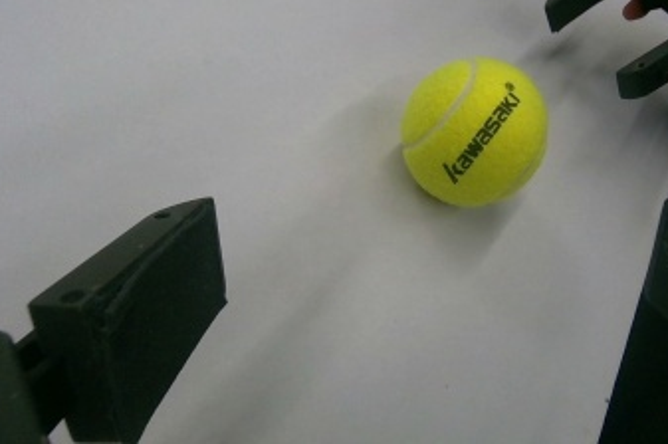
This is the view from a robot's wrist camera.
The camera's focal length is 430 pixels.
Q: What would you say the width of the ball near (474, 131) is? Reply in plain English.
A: roughly 6.1 cm
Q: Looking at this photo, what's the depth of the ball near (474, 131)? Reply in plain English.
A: I'd estimate 17.0 cm.
